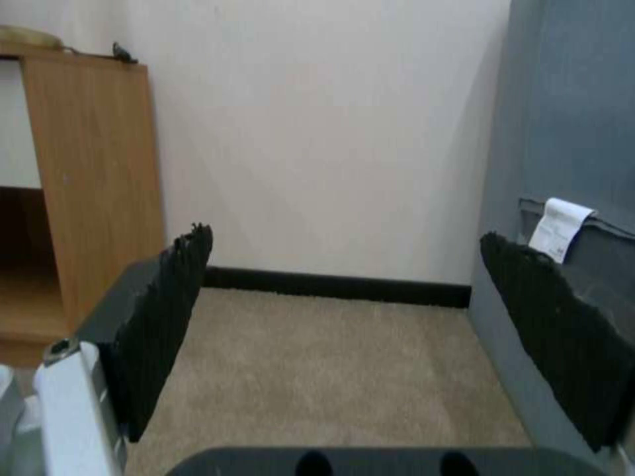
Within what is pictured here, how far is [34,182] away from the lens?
0.52 meters

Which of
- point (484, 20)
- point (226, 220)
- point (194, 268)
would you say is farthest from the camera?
point (226, 220)

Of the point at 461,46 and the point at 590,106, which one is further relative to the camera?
the point at 461,46

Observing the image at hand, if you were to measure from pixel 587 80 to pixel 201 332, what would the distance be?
862 mm

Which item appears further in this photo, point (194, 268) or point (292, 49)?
point (292, 49)

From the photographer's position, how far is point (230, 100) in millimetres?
796

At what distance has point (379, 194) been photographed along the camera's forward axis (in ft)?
2.69

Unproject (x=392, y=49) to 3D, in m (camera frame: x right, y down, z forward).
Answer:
(0.171, -0.332, 0.742)

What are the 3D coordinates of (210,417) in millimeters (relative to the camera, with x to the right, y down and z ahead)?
(-187, 230, 555)

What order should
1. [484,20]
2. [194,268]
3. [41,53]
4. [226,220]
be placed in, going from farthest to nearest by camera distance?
[226,220]
[484,20]
[41,53]
[194,268]

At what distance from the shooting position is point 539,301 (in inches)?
3.74

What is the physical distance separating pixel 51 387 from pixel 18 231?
1.08 m

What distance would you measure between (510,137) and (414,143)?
0.20 meters

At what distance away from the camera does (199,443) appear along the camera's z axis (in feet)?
1.68

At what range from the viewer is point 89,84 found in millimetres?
601

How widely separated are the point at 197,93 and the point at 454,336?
771 millimetres

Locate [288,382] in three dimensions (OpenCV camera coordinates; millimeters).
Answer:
(-58, 209, 628)

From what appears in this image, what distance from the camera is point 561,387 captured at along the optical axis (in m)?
0.09

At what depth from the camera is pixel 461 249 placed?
83.4cm

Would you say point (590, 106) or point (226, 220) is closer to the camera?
point (590, 106)

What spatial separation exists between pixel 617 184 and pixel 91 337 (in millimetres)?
802

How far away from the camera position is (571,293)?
8.4 cm

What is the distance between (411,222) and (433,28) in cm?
34.3
